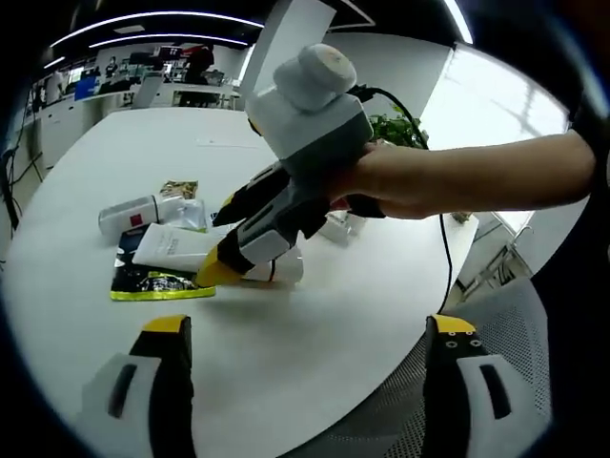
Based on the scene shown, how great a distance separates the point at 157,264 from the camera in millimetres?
161

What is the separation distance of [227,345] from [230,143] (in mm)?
507

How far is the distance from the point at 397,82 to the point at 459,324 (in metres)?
3.052

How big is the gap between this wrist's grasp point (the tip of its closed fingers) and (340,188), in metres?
0.081

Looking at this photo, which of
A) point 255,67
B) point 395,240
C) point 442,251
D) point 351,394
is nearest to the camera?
point 351,394

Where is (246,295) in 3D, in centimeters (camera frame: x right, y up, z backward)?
(-6.5, -6.9, -19.3)

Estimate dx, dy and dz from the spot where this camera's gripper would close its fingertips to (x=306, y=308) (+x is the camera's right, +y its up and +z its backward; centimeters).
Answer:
(-0.1, -3.6, -8.2)

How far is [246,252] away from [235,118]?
0.851 meters

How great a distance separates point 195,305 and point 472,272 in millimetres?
2523

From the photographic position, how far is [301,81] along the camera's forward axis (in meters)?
0.085

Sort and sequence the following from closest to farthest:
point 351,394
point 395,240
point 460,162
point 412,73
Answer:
point 460,162 → point 351,394 → point 395,240 → point 412,73

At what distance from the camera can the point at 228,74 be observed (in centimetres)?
399.6

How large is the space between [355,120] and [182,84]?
11.322ft

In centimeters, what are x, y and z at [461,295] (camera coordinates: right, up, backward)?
(171.8, -75.2, -170.0)

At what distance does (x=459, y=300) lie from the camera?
1618mm

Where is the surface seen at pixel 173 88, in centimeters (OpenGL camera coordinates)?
(-150.9, 156.0, -144.1)

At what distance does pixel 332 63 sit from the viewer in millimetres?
82

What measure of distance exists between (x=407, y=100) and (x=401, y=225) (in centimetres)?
251.5

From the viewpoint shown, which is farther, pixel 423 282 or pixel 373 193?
pixel 423 282

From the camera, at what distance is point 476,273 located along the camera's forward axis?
165.7cm

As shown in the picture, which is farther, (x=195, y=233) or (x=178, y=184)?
(x=178, y=184)

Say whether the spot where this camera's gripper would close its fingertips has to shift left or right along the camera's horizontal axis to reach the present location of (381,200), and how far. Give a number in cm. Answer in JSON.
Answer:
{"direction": "right", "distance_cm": 6.2}

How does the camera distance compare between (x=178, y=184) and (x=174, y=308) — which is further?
(x=178, y=184)

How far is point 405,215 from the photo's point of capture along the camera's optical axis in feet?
0.495

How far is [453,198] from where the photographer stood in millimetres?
115

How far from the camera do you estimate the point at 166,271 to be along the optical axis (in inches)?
6.60

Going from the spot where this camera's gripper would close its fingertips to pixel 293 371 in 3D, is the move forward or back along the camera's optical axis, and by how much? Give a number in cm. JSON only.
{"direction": "forward", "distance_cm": 2.2}
